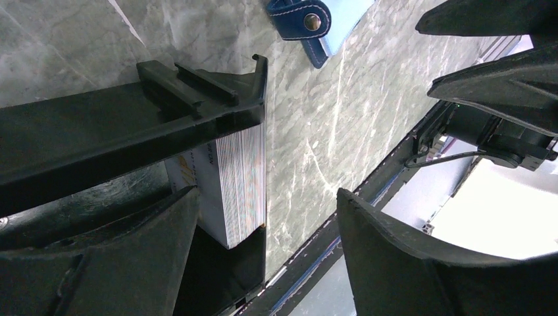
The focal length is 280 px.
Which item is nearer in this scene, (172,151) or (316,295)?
(172,151)

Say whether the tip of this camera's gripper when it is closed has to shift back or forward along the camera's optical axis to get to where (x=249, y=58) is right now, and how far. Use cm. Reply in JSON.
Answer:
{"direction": "forward", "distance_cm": 3.5}

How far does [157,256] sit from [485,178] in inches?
43.01

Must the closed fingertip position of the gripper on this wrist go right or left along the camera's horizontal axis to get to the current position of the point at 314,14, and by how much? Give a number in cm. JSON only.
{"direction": "right", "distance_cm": 2.6}

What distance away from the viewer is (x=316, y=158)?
0.953 ft

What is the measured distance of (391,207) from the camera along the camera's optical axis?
52.9 centimetres

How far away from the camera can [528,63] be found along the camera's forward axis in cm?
13.4

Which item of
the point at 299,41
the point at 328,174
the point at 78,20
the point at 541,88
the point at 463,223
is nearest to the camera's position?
the point at 78,20

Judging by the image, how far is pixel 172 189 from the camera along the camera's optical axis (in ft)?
0.621

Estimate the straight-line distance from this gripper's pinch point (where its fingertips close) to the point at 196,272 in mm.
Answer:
65

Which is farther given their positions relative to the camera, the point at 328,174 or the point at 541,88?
the point at 328,174

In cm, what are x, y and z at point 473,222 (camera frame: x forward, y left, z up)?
(91.4, -63.5, -20.3)

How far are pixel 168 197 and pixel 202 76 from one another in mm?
53

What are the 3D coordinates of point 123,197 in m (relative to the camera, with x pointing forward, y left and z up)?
(0.170, 0.093, -0.023)

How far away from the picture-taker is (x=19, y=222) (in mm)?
140

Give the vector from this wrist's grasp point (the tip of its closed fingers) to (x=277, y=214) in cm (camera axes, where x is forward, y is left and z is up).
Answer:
(14.1, -0.5, -3.9)

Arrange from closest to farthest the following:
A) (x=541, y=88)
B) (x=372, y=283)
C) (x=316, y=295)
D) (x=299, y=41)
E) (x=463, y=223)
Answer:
(x=372, y=283) < (x=541, y=88) < (x=299, y=41) < (x=316, y=295) < (x=463, y=223)

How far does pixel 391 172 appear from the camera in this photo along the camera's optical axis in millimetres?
447

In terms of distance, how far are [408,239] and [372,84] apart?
24.5 centimetres

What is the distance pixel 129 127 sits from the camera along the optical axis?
93 mm

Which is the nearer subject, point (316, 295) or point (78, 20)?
point (78, 20)

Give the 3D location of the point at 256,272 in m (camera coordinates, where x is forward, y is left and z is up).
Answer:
(0.169, 0.013, -0.067)

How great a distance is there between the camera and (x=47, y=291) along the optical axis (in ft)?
0.176

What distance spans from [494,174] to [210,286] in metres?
1.054

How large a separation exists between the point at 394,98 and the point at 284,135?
0.582 ft

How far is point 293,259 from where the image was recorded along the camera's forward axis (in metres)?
0.360

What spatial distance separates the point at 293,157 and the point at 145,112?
0.172 meters
